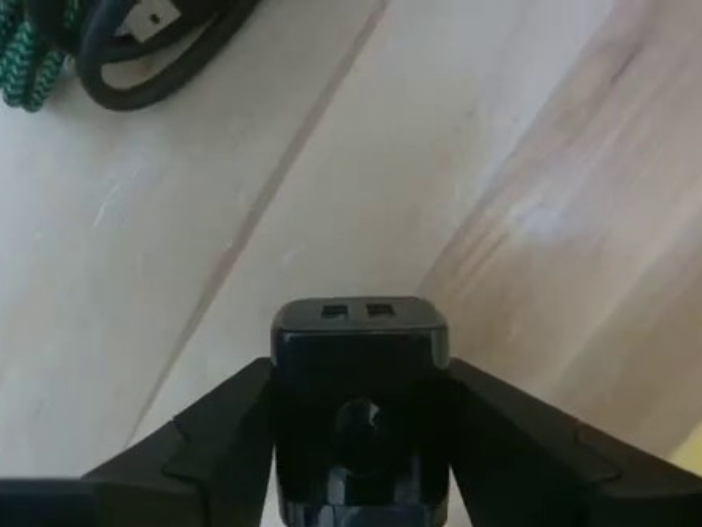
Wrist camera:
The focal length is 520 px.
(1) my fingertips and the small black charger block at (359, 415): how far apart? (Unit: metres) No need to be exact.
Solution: 0.02 m
